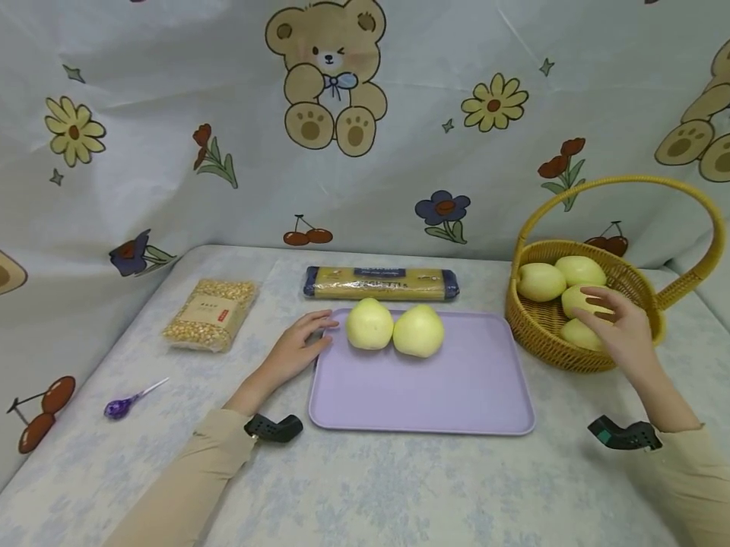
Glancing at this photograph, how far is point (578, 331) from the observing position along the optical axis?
49.0 centimetres

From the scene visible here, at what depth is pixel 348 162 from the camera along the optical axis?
0.604 meters

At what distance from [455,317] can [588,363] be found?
0.206 m

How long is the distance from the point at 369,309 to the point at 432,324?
97mm

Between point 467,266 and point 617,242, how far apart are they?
1.032ft

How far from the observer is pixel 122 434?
47.4cm

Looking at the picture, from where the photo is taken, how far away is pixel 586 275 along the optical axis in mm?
583

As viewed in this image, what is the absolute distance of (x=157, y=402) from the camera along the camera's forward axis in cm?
50.6

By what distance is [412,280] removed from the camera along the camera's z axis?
0.632 meters

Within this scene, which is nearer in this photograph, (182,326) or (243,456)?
(243,456)

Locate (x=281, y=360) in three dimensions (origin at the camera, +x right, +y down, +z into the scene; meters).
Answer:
(-0.114, 0.134, 0.501)

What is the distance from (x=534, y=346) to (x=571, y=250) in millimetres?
246

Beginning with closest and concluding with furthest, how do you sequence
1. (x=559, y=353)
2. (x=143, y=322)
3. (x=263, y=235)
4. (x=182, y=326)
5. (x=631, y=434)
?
(x=631, y=434) → (x=559, y=353) → (x=182, y=326) → (x=143, y=322) → (x=263, y=235)

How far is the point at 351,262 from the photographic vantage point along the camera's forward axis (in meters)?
0.721

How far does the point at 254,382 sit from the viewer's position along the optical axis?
0.482m

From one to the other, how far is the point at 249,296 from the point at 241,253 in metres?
0.166

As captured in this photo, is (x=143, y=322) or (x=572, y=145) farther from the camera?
(x=143, y=322)

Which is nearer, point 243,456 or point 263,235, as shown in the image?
point 243,456

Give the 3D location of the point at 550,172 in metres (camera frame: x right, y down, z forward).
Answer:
(0.315, -0.191, 0.584)

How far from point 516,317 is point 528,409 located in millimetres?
146

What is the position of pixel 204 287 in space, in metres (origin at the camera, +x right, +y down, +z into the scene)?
(-0.265, 0.026, 0.611)

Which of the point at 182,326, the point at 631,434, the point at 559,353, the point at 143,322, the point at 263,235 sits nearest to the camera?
the point at 631,434

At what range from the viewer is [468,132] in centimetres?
51.8
